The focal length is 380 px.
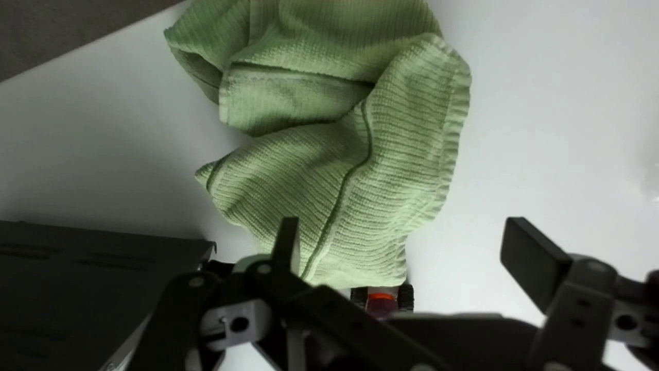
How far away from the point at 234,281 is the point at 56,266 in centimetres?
21.3

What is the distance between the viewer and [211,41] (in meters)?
0.252

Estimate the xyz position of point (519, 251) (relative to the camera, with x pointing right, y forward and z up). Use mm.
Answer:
(72, 146, -25)

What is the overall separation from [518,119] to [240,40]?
208mm

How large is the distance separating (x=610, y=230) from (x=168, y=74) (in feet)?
1.222

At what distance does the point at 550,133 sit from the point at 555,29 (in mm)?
73

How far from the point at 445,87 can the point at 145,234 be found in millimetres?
284

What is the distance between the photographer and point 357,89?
248 millimetres

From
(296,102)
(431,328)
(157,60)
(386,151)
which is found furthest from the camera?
(157,60)

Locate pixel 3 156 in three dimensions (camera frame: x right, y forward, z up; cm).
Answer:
(-29.1, 33.6, 2.7)

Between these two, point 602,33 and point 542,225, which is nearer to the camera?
point 602,33

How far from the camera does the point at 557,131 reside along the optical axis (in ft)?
0.925

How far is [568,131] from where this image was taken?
28.1cm

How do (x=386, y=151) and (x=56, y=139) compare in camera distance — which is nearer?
(x=386, y=151)

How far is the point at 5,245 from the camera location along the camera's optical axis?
0.281 meters

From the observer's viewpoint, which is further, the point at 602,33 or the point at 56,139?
the point at 56,139

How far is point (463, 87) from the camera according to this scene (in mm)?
231

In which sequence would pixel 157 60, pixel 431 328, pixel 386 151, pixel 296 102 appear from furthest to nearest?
1. pixel 157 60
2. pixel 296 102
3. pixel 386 151
4. pixel 431 328

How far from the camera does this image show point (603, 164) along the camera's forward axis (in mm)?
286

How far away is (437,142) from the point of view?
0.229 metres

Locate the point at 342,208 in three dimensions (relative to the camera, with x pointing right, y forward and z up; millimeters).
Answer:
(6, 225, -13)

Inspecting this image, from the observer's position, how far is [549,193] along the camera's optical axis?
297mm
